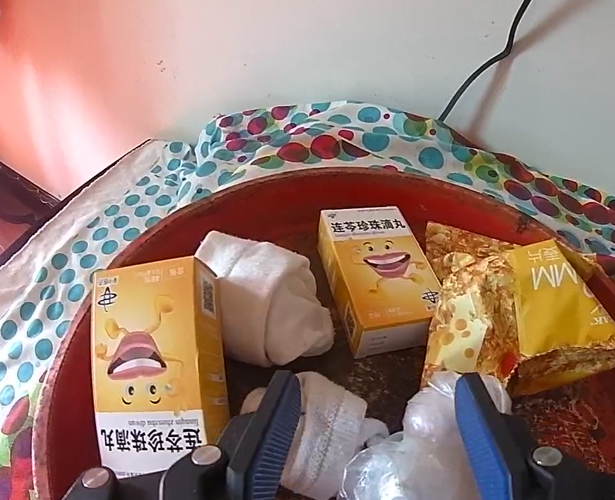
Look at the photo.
Input: Tell me the depth offset from the spot at column 554, row 393 to the spot at column 150, row 55. Use cm. Return JSON.
Output: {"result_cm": 35.7}
Input: Depth estimate for the spot at column 357, row 255, please. Use cm. Return JSON.
Output: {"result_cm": 20.9}
Input: If you measured straight from the spot at column 445, row 188 to the spot at column 125, row 76 with a ruler, what would you get (cm)? Return JSON.
Output: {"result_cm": 60.6}
Input: Could you estimate how far the spot at column 445, row 188 is from the camera (cm)? Return JSON.
Output: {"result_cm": 24.9}
Input: in the picture how much farther away the spot at column 125, row 76 is than the spot at column 355, row 42
Use cm. Return JSON.
Output: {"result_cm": 20.8}
Input: I want to know how far the spot at column 190, row 196 is from the camera. Use cm. Return JSON.
Output: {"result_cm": 39.7}
Input: Report the point-to-point distance between the spot at column 554, row 393 and the spot at column 190, row 196. Use cm. Return JSON.
Output: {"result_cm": 36.9}
Input: Give an estimate of the distance between the spot at column 357, row 255 and the spot at column 150, row 55. Use cm. Return JSON.
Output: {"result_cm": 53.7}
